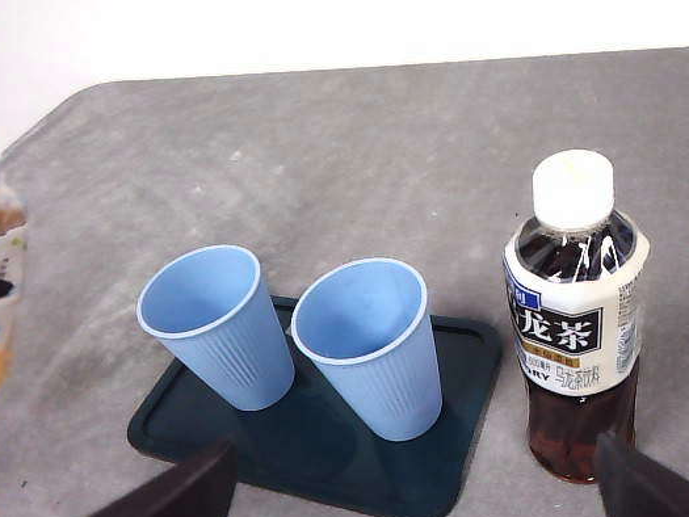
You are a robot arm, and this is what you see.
**If this image were mirrored left-to-right, would the blue cup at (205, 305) then be to the right or left of the bottle at (576, 256)?**
right

**With fake shallow focus locked on the nearest part of the scene, which of the blue cup or the bottle at (576, 256) would look softer?**
the blue cup

**Pulled directly away from the camera, would the white cap at (572, 180) lead the way ahead of the blue cup?**
no

**If the photo is rotated 90 degrees clockwise, which ends up farther right: the blue cup or the white cap at (572, 180)?**
the white cap

**From the camera's view, would pushing the blue cup on its right side make it slide toward the bottle at (576, 256)?**
no

